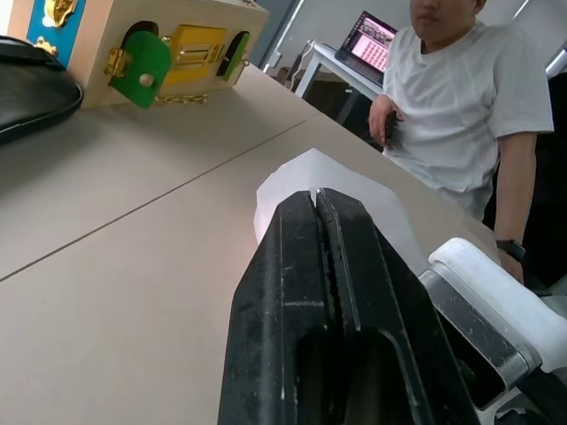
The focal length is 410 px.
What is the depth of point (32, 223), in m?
0.269
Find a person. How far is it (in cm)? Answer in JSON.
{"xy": [461, 94], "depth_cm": 98.6}
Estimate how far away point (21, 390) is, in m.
0.192
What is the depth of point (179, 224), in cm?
33.9
